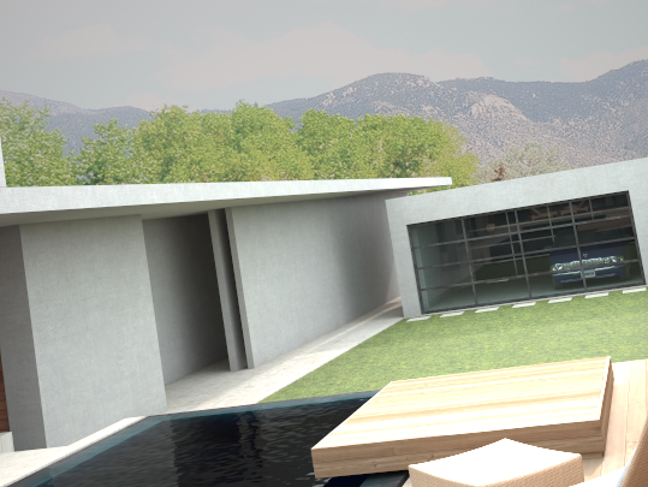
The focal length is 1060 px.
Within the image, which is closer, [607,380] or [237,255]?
[607,380]

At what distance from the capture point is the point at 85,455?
408 inches

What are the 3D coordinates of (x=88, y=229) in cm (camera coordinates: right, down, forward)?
(-324, -21, 1478)

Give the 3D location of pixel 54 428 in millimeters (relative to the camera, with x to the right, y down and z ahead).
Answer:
(-3286, 2230, 13449)

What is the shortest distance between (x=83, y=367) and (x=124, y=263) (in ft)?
6.34

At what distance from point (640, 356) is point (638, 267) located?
32.2ft

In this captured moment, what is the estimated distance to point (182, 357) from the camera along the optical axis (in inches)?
809

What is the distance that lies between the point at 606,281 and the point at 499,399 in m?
16.4

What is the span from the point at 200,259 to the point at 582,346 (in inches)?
342

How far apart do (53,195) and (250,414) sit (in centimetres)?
304

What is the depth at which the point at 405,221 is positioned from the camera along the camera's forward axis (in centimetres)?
2508

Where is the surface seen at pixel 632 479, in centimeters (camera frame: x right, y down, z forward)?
(131, 99, 465)

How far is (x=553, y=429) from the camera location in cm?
721

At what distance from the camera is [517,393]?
8.48m

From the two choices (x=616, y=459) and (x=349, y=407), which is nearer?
(x=616, y=459)

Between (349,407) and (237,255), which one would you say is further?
(237,255)

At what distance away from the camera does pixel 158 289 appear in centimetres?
1992

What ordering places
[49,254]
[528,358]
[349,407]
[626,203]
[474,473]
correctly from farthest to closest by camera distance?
[626,203], [528,358], [49,254], [349,407], [474,473]

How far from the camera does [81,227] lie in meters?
14.6

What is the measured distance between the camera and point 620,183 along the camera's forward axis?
23.6 meters

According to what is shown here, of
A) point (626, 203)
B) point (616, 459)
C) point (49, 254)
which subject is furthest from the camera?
point (626, 203)

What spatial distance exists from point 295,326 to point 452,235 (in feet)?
15.7

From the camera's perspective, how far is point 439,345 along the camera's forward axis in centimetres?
1906
